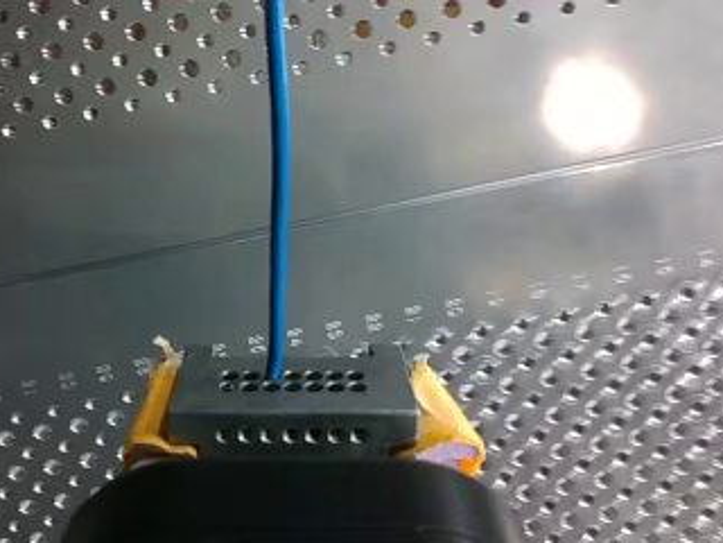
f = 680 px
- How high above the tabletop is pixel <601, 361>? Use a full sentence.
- Measured up from the tabletop, pixel <601, 361> is at 0.0 centimeters.
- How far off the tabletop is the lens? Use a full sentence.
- The lens's height over the tabletop is 32.6 centimeters.
